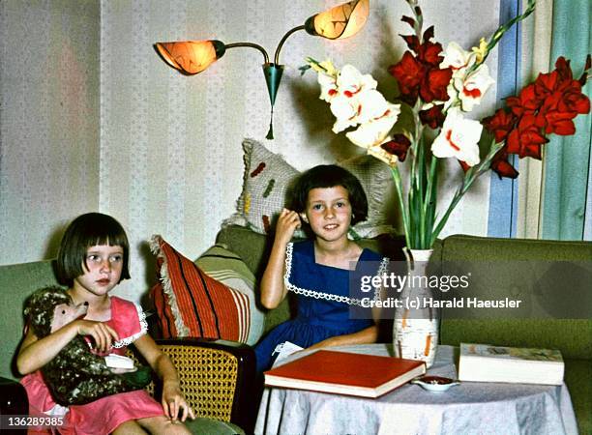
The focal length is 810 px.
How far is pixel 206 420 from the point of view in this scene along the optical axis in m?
1.99

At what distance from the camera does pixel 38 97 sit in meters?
2.75

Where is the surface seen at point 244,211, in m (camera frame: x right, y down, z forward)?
(-0.19, -0.02, 3.03)

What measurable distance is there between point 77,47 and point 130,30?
0.97 feet

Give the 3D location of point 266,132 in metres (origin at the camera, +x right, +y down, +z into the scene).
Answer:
(-0.12, -0.34, 3.21)

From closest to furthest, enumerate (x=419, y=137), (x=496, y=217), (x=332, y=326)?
(x=419, y=137) < (x=332, y=326) < (x=496, y=217)

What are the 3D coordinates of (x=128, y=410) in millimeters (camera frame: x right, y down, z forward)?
(-392, 451, 1890)

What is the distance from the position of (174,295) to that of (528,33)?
1559 mm

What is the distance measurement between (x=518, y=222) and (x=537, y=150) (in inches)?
48.1

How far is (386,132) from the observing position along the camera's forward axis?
181cm

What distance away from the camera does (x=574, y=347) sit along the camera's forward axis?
248 cm

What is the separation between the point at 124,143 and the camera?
337cm

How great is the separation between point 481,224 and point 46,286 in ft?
5.42

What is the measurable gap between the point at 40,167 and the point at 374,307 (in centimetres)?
124

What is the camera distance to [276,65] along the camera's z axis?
3.11 m

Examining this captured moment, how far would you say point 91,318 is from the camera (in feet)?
6.71

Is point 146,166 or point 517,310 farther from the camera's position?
point 146,166

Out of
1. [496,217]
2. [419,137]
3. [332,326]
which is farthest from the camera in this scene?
[496,217]

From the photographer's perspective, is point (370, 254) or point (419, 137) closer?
point (419, 137)

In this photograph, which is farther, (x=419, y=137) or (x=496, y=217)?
(x=496, y=217)

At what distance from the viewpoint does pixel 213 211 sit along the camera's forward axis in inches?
130

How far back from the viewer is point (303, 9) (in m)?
3.14

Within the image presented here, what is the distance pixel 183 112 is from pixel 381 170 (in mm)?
927
